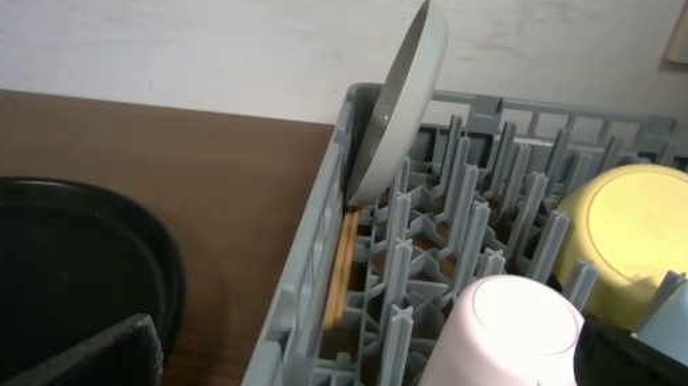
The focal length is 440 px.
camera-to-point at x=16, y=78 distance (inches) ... 25.6
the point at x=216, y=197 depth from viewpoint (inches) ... 17.7
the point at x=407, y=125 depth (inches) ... 11.2
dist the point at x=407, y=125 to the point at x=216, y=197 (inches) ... 9.6
